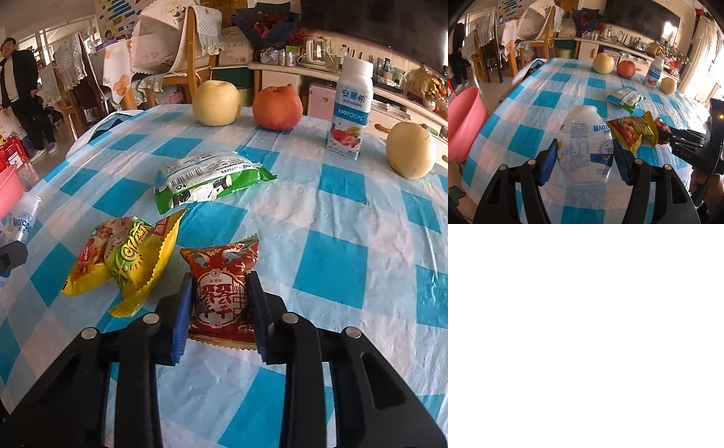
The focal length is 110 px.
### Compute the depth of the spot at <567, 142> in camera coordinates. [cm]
Somewhere near 10.3 centimeters.

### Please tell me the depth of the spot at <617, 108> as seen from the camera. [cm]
I'd say 24.5 centimeters.

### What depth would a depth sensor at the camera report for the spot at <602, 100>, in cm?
It's roughly 25.7 centimeters from the lens.

